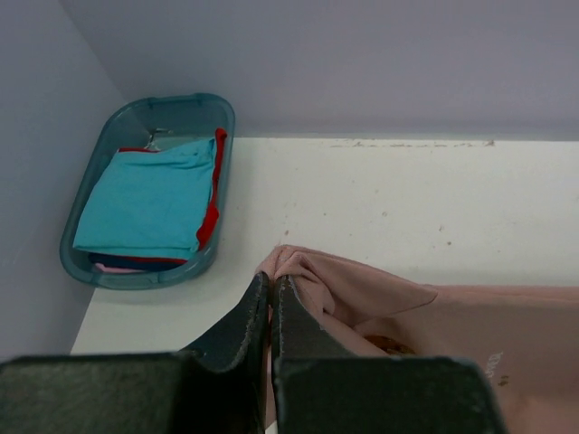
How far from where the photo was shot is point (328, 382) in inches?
1.27

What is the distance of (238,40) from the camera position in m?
0.539

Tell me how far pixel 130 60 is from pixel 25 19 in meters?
0.148

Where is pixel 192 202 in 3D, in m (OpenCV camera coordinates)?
(-0.162, -0.027, 0.555)

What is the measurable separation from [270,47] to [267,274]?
1.627ft

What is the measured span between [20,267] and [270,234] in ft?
1.173

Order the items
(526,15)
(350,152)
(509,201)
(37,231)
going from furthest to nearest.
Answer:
(350,152) > (509,201) > (37,231) > (526,15)

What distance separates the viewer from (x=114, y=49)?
1.914 ft

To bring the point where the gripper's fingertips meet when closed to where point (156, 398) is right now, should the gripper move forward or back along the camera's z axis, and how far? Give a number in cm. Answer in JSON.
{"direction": "back", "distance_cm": 11.7}

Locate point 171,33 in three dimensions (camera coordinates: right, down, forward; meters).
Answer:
(-0.193, -0.289, 0.543)

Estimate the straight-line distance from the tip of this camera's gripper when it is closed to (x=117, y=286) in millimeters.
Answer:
436

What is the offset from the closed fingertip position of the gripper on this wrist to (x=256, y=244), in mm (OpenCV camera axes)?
(-56, 16, 435)

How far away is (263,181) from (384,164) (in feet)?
0.720

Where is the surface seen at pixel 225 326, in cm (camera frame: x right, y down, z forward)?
(-1.8, 2.7, 9.0)

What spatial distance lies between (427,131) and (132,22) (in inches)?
20.63

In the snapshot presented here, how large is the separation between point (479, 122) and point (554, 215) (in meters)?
0.198

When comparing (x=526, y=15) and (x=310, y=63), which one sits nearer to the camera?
(x=526, y=15)

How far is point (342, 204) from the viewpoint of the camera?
1.966 ft

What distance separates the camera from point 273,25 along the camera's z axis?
510 millimetres

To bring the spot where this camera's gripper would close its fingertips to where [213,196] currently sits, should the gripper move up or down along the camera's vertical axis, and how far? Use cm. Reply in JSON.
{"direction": "up", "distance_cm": 5.9}

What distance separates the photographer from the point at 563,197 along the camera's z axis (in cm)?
55.4

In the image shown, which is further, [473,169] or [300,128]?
[300,128]

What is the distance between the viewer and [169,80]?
628 mm

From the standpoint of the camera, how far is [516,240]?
53.0cm

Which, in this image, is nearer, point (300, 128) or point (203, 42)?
point (203, 42)

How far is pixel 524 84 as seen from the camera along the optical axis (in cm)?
54.1

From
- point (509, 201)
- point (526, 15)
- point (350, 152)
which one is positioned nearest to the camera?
point (526, 15)
